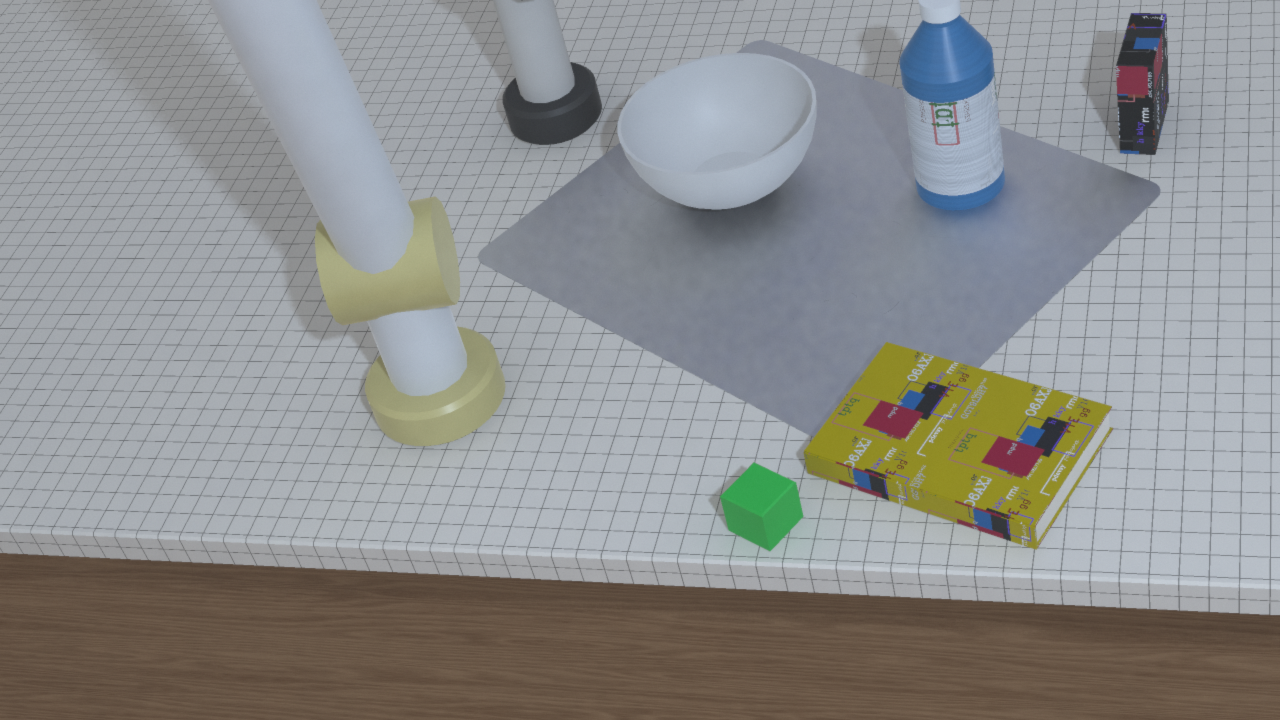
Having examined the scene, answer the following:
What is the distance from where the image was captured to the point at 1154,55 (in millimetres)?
1487

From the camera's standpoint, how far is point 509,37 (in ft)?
5.445

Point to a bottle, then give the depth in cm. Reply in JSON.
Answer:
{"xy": [952, 110], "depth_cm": 146.8}

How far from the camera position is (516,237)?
5.318ft

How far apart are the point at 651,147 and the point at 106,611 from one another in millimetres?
1038

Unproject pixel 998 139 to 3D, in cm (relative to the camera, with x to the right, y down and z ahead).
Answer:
(27.6, -17.0, 151.1)

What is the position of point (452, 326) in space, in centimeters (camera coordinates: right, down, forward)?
(-13.7, -2.4, 143.4)

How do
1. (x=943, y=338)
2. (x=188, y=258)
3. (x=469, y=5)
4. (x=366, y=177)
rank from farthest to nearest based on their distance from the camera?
(x=469, y=5), (x=188, y=258), (x=943, y=338), (x=366, y=177)

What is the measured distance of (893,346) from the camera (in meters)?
1.402

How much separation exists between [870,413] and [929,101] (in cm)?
26.2

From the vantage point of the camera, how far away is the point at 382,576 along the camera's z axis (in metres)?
2.249

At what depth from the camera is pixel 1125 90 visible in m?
1.501

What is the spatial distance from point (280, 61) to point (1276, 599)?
0.696m

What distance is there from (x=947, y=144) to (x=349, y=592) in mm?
1034

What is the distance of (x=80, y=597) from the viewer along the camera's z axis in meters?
2.324

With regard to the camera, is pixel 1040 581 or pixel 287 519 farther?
pixel 287 519

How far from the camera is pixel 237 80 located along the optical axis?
189.4 cm

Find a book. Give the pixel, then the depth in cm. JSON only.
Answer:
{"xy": [960, 443], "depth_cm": 131.9}

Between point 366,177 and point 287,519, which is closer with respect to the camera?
point 366,177
